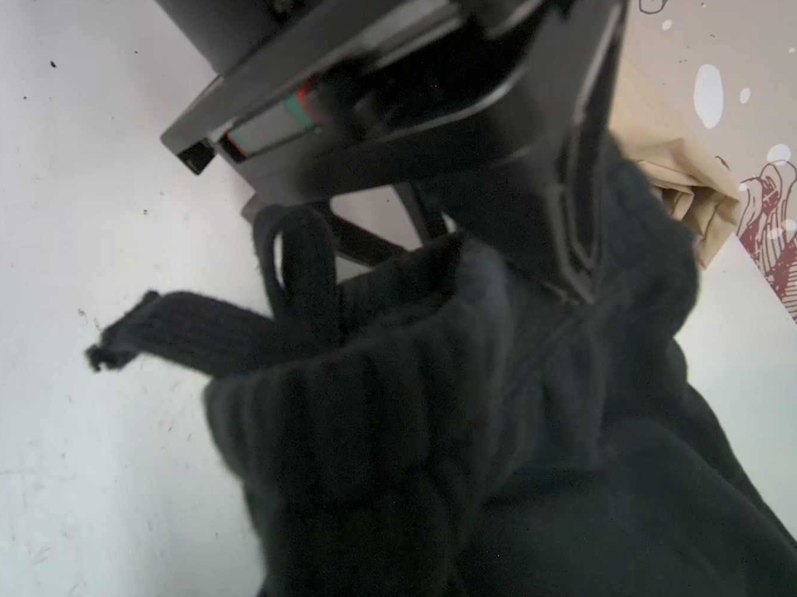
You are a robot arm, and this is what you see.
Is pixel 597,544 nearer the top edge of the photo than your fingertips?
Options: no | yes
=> no
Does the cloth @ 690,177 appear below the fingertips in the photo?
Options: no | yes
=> no
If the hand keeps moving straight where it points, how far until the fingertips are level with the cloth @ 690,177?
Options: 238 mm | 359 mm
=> 238 mm
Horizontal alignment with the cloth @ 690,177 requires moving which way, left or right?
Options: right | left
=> right
